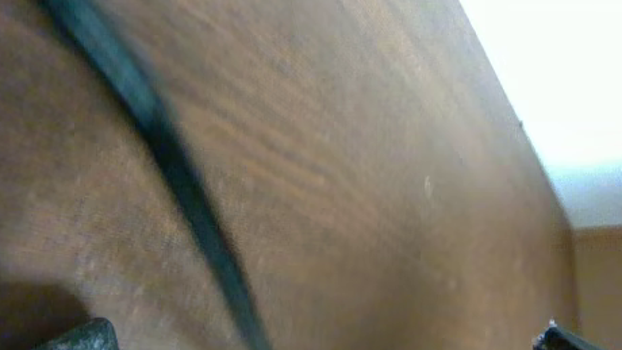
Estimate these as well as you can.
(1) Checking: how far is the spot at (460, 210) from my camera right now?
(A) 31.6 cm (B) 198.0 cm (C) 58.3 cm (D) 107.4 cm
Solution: (A) 31.6 cm
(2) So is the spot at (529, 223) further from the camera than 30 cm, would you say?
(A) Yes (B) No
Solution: (A) Yes
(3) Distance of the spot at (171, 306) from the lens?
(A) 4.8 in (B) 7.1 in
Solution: (A) 4.8 in
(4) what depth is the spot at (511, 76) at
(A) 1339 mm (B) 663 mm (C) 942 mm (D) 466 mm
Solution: (D) 466 mm
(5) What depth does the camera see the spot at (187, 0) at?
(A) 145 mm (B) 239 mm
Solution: (A) 145 mm
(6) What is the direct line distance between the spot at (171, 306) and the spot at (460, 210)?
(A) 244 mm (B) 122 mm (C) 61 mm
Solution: (A) 244 mm
